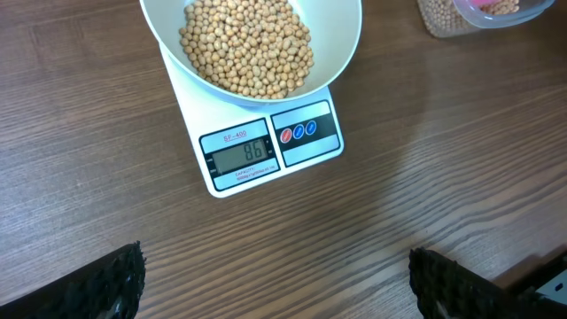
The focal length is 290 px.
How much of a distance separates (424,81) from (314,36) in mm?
181

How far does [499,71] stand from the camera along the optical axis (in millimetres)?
416

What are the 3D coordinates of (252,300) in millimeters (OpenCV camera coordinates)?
(-33, 141, 288)

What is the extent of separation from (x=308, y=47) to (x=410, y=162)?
18.9cm

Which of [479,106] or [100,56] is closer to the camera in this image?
[100,56]

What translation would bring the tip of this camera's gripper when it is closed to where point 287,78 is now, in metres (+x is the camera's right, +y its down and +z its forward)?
(0.004, -0.110, 0.172)

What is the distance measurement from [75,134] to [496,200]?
504 mm

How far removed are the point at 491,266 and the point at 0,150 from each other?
55.2 cm

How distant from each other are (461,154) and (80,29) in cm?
45.6

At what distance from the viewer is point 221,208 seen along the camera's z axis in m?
0.288

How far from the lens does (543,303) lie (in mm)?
346

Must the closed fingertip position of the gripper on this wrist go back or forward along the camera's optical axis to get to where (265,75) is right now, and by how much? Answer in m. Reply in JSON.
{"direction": "forward", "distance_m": 0.164}

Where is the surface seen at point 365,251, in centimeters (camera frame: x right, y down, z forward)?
(9.2, 10.4, 32.8)

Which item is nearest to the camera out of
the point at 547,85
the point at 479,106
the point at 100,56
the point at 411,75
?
the point at 100,56

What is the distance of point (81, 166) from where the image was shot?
0.839 feet

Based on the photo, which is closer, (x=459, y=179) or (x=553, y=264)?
(x=459, y=179)

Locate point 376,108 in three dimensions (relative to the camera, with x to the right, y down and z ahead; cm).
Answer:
(11.2, -6.3, 35.0)

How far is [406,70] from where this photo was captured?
36.8 centimetres

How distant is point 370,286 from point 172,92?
300 mm

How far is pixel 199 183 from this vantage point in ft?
0.931

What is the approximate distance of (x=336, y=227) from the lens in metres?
0.321

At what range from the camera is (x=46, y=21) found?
0.259 m

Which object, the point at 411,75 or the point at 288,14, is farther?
the point at 411,75

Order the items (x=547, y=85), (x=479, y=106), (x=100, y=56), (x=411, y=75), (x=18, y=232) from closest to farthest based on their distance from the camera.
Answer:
(x=18, y=232) < (x=100, y=56) < (x=411, y=75) < (x=479, y=106) < (x=547, y=85)

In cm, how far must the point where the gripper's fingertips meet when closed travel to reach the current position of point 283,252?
21.5

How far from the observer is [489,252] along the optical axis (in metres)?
0.379

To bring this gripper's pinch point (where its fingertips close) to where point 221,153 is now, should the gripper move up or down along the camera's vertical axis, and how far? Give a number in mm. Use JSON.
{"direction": "up", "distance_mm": 40}
